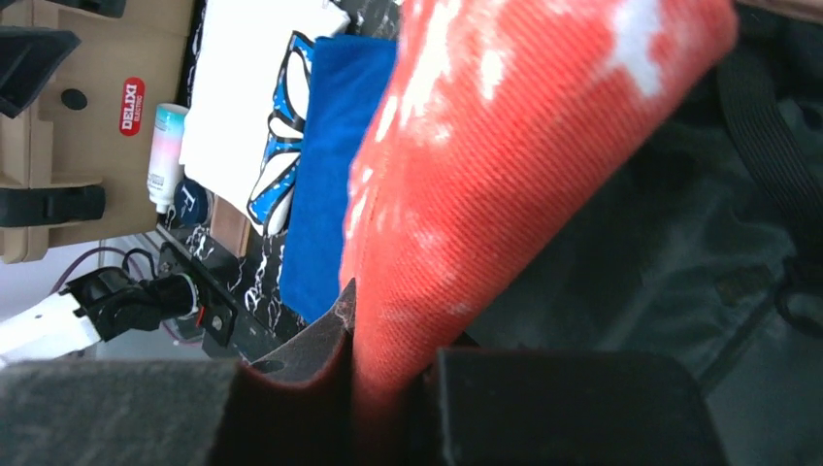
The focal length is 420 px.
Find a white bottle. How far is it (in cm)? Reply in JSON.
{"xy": [167, 141], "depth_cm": 55.4}
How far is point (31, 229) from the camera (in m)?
0.50
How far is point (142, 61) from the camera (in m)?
0.52
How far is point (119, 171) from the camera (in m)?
0.56
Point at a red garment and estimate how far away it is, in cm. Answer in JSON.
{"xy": [539, 83], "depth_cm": 6.4}
